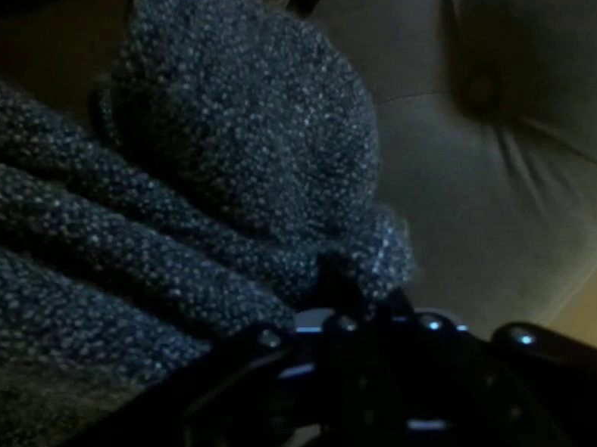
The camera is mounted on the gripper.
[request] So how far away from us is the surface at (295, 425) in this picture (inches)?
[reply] 4.9 inches.
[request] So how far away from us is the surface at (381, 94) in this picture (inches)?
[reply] 15.6 inches.
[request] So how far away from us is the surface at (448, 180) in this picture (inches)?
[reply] 15.1 inches.
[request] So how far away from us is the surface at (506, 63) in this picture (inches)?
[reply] 14.5 inches.
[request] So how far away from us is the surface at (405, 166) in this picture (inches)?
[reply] 15.1 inches.
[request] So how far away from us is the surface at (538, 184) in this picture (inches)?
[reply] 14.9 inches.
